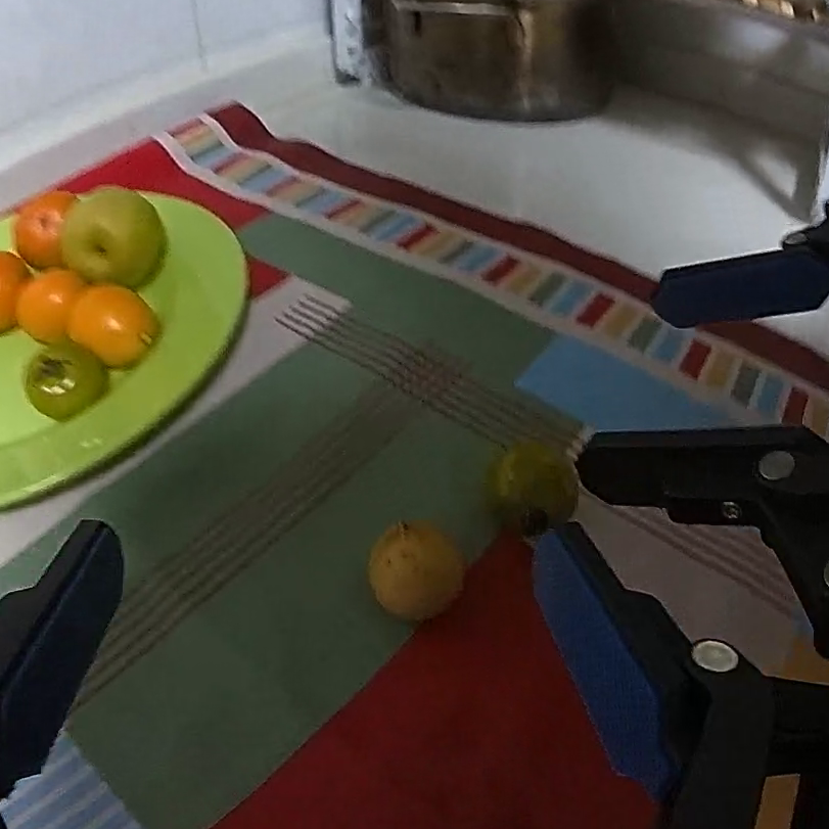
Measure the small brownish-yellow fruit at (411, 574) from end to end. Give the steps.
Physical size ≈ 2.5 cm
Opposite edges: (384, 608), (445, 534)
Apparent size = √((445 − 384)² + (608 − 534)²) = 96 px
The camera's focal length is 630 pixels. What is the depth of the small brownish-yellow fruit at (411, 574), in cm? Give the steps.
Depth = focal length × physical size / apparent size = 630 × 2.5 / 96 = 16.4 cm
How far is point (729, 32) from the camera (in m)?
0.423
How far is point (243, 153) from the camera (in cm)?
39.9
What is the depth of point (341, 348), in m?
0.251
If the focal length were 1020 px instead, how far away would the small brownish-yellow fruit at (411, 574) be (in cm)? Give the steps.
Depth = focal length × physical size / apparent size = 1020 × 2.5 / 96 = 26.6 cm
